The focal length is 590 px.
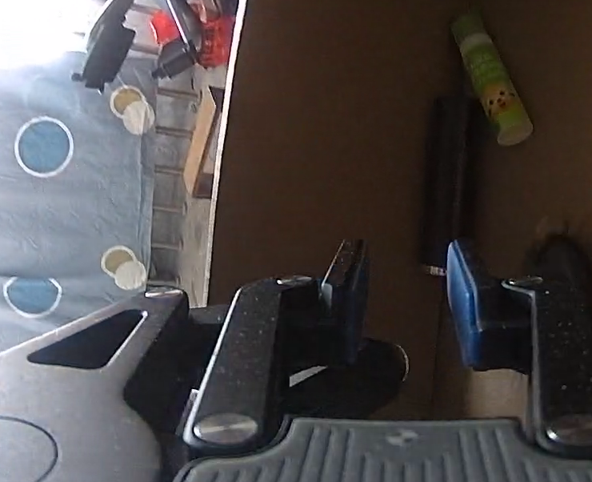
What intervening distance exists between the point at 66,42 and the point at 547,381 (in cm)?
241.4

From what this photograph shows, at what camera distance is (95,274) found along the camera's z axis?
231.0 cm

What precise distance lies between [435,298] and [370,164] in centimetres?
7.8

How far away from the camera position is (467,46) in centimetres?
26.4

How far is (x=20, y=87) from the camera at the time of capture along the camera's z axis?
210.3cm

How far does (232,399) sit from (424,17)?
0.251 m

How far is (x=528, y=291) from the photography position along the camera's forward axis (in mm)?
96

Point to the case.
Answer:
(563, 258)

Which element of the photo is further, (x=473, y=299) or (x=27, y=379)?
(x=473, y=299)

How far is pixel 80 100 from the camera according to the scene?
2.208m

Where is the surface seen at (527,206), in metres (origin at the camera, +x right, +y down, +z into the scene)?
(0.101, -0.013, 0.249)

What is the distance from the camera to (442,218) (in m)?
0.277

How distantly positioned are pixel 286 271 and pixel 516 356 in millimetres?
168

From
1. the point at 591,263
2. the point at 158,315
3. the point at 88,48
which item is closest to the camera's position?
the point at 158,315

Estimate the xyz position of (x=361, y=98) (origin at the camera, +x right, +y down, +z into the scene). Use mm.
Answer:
(29, -65, 266)

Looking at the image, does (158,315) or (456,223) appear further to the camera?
(456,223)

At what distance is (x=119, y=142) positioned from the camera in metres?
2.295

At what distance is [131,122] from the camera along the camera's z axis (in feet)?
7.554
